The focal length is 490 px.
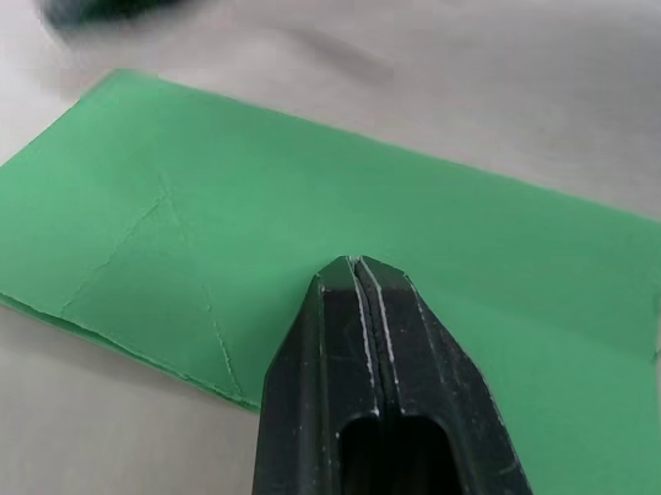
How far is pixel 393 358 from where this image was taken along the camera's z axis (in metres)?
0.064

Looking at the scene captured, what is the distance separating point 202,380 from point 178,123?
7.1 centimetres

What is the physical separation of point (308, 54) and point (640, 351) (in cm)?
12.5

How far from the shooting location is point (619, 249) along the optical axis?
11.7 cm

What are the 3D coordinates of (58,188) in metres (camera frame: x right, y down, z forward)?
(-0.063, -0.014, 0.109)

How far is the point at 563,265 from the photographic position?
110 millimetres

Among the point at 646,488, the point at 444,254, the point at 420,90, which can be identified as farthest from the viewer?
the point at 420,90

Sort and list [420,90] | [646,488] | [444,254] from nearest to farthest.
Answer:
[646,488], [444,254], [420,90]

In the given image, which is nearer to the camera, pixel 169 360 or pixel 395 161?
pixel 169 360

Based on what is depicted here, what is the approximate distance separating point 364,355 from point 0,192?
94 millimetres

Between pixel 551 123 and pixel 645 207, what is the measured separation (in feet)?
0.124

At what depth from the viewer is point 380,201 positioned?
118mm

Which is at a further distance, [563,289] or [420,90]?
[420,90]

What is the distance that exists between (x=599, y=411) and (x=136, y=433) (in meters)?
0.087

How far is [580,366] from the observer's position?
0.096 meters

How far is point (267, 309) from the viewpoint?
9.7cm

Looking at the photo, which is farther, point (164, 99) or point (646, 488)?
point (164, 99)

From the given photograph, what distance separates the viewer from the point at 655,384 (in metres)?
0.097

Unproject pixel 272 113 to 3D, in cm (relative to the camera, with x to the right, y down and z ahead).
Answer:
(-1.6, -3.7, 13.4)

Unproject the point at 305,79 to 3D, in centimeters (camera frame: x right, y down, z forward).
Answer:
(-0.8, -5.3, 15.2)

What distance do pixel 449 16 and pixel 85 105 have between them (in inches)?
5.14

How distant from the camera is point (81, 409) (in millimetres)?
89

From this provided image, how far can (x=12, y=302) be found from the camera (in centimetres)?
9.6
